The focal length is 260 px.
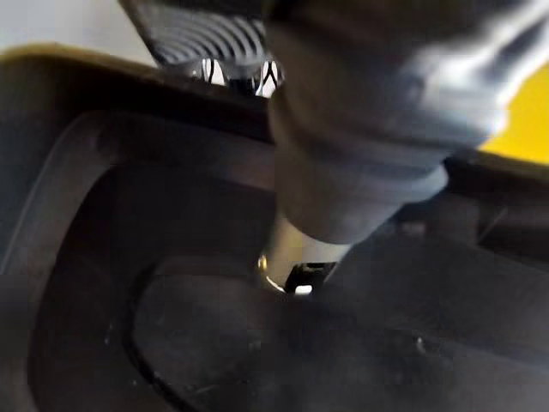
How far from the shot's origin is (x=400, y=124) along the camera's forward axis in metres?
0.060

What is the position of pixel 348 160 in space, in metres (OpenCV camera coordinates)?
(0.019, -0.015, 0.074)

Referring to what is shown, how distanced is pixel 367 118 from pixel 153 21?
0.082m

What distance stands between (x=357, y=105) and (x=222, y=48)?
0.223 feet

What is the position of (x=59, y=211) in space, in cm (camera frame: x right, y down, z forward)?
(-16.0, -0.1, 18.8)

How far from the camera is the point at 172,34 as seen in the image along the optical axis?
9.4cm

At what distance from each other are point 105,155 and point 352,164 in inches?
7.55

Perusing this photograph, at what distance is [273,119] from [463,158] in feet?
0.421

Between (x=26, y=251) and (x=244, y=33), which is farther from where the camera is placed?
(x=26, y=251)

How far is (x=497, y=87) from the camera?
0.052m

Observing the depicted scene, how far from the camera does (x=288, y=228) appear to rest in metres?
0.111

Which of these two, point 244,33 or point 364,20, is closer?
point 364,20

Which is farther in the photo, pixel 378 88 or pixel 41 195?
pixel 41 195

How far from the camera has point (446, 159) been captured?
15.2 cm

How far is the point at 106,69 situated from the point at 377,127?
16.6 centimetres

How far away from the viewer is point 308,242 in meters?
0.113

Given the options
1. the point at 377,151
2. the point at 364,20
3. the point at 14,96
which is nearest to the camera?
the point at 364,20

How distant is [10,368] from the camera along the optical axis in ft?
0.550

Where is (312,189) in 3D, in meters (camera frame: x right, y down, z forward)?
(0.011, -0.008, 0.089)

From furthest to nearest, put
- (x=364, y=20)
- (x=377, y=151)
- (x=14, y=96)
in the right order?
(x=14, y=96)
(x=377, y=151)
(x=364, y=20)

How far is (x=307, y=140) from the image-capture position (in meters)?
0.074

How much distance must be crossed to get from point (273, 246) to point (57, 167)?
17.0cm

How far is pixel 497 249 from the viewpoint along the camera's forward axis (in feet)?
0.575
